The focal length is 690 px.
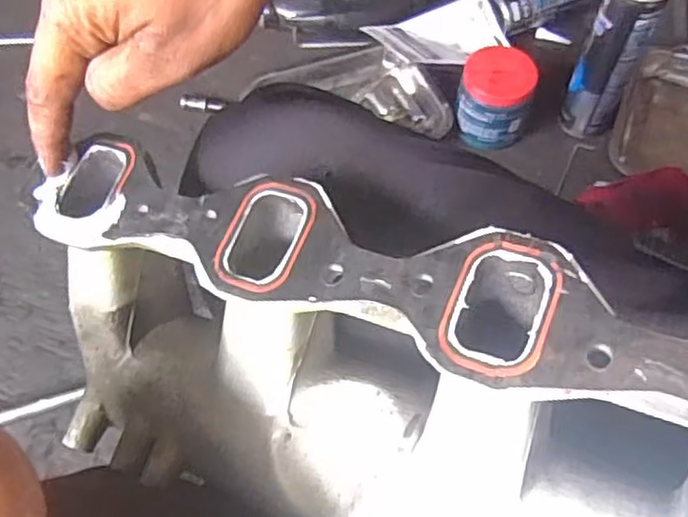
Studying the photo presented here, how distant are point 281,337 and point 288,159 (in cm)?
8.9

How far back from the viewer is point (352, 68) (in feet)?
3.119

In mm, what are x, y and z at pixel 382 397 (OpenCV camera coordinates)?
(18, 62, 310)

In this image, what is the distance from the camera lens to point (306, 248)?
0.289 meters

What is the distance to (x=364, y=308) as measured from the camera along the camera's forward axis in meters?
0.275

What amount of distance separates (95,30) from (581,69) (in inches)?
27.27

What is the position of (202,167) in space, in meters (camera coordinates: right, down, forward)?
(-0.072, -0.048, 0.354)

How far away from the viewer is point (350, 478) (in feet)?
0.972

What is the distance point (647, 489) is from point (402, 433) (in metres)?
0.098

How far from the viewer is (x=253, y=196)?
0.309m

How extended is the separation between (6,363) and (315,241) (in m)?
0.614

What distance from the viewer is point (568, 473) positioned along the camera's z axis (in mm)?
278

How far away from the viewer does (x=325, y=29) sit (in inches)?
38.24

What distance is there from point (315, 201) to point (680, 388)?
15.8 cm

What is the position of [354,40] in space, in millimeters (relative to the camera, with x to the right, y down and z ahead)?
(17, -317, 983)

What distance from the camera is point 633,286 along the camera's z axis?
34.8 cm

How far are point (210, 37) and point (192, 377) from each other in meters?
0.158

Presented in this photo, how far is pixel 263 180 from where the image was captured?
0.311 metres
